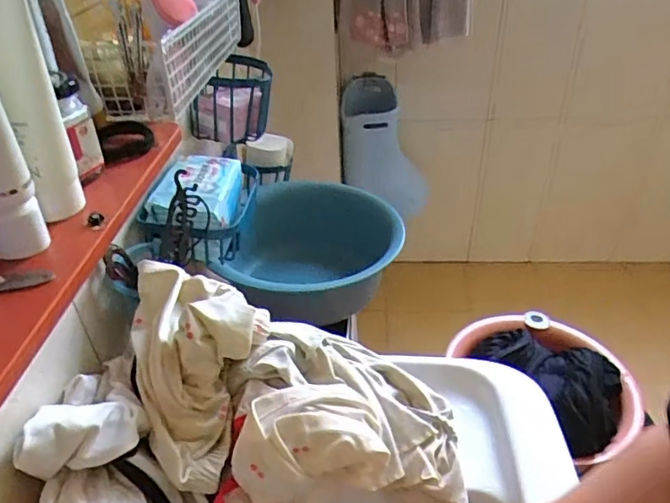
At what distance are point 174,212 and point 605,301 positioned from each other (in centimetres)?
186.8

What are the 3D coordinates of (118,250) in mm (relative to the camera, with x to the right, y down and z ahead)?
(-229, -1, 561)

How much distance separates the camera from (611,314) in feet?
6.517

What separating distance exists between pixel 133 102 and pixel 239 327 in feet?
0.738

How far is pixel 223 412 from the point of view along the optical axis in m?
0.475

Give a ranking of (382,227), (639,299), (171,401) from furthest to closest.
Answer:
(639,299) → (382,227) → (171,401)

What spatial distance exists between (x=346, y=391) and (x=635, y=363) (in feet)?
5.894

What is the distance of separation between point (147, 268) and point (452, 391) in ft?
1.115

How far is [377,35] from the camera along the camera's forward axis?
1.212 metres

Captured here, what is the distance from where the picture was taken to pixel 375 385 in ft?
1.701

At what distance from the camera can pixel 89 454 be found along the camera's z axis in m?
0.416

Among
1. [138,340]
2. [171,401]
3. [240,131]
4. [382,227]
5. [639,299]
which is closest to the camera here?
[171,401]

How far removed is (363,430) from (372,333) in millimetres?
1556

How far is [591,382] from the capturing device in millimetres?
878

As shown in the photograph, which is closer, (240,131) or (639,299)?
(240,131)

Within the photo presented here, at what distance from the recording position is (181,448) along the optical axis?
0.446 metres

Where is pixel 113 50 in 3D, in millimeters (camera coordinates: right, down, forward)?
(-194, -176, 465)

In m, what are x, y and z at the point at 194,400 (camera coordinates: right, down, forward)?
(-0.123, 0.130, 0.463)

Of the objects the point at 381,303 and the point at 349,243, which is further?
the point at 381,303

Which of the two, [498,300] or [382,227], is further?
[498,300]

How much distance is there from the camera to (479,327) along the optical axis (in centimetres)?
102.3

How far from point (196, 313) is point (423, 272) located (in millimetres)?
1629

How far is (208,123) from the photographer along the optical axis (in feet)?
2.765
